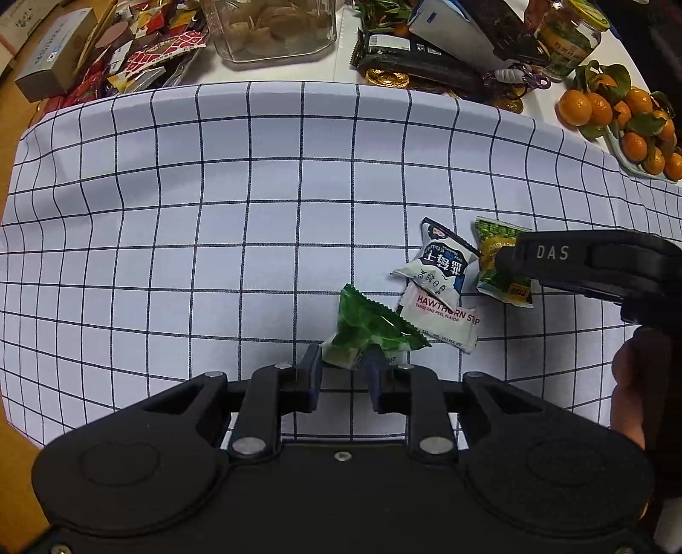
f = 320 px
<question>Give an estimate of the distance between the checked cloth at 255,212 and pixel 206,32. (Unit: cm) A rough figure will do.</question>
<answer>22 centimetres.</answer>
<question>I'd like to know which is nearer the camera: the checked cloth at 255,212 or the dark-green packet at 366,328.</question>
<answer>The dark-green packet.</answer>
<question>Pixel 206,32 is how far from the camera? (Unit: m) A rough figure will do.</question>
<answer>0.23 metres.</answer>
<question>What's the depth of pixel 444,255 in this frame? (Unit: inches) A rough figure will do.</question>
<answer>8 inches.</answer>
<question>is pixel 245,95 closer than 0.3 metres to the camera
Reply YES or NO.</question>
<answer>YES.</answer>
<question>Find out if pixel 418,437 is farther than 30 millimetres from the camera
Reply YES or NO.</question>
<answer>YES.</answer>
